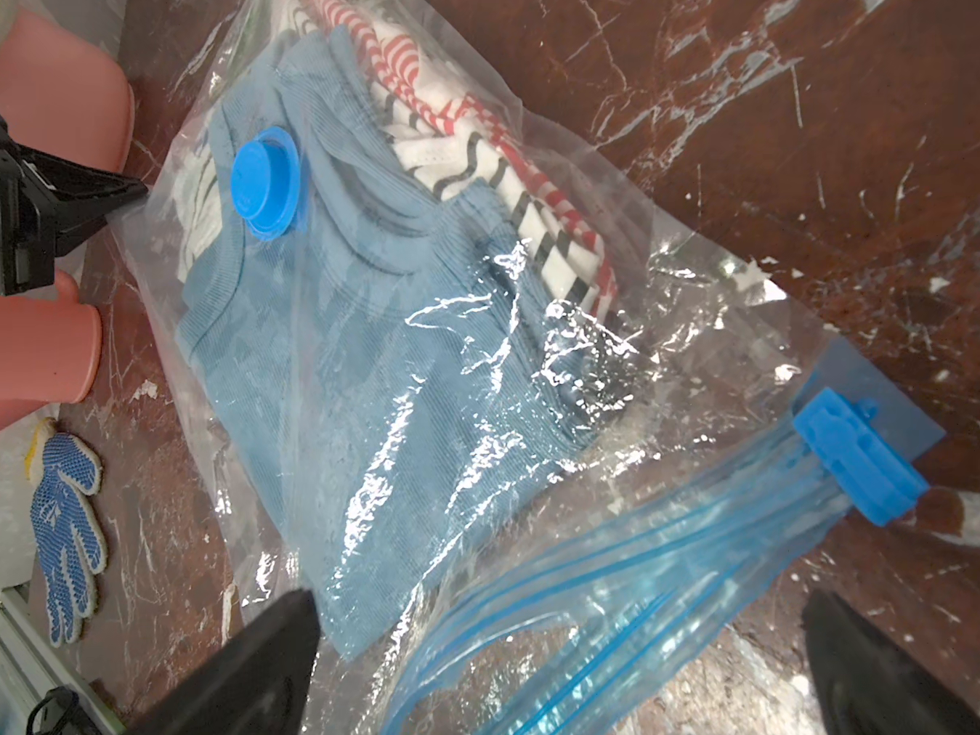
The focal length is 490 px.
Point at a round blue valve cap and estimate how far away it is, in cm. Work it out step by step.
Position in the image: (267, 157)
Edges: (230, 183), (300, 183)
Span in the image = 300 - 230 = 70 px
True span ≈ 3.3 cm
Depth = focal length × true span / span in the image = 490 × 3.3 / 70 = 23.1 cm
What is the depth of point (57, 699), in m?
0.42
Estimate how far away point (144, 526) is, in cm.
39.4
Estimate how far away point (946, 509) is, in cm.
13.7
